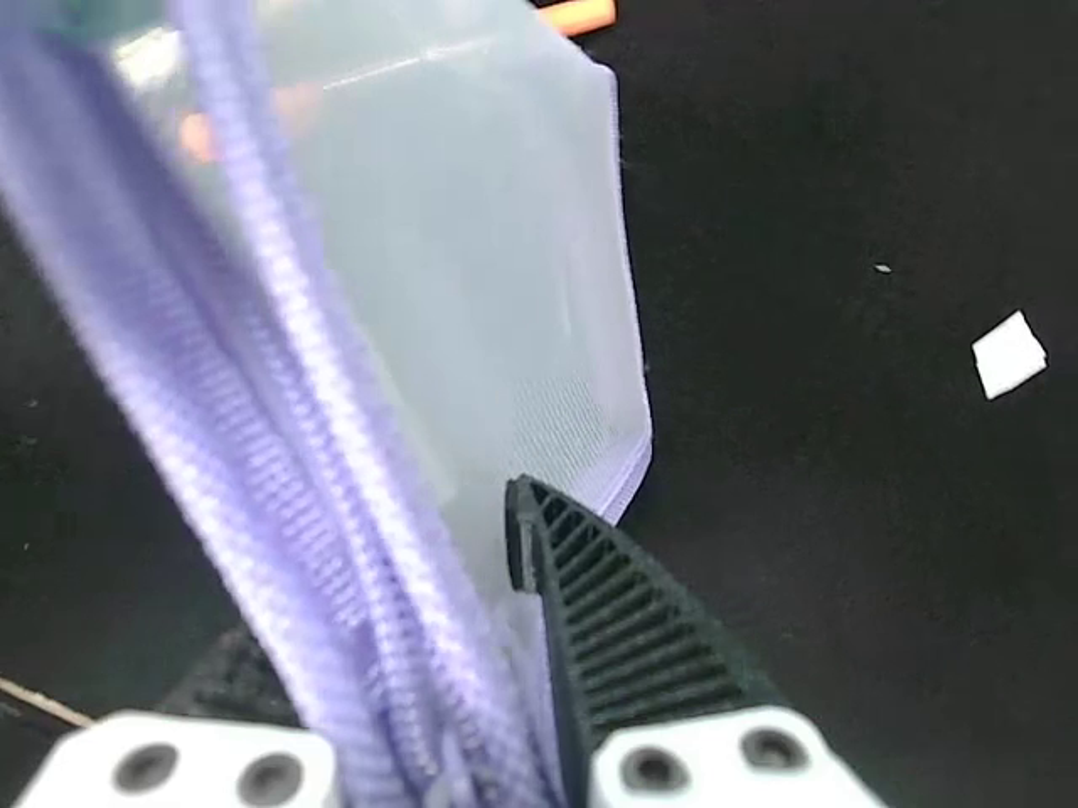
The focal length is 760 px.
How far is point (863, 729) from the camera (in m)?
0.286
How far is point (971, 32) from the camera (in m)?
0.248
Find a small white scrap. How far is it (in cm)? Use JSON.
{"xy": [1009, 354], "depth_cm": 26.6}
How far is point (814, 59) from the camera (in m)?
0.248
